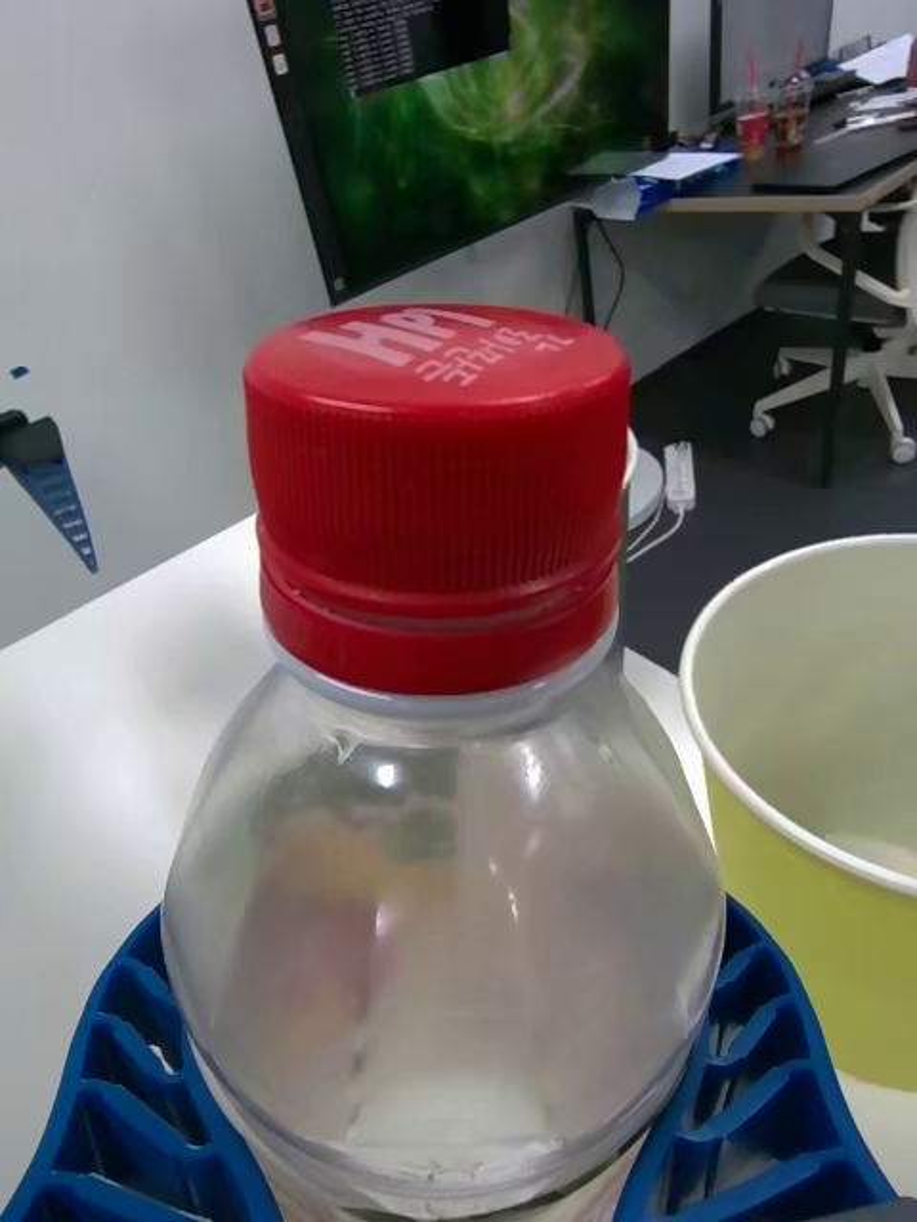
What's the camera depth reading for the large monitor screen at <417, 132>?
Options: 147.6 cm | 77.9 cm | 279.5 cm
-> 147.6 cm
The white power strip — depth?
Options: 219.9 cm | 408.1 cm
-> 219.9 cm
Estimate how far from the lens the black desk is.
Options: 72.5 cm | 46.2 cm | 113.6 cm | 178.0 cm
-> 178.0 cm
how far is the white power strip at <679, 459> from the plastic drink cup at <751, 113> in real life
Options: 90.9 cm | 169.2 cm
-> 90.9 cm
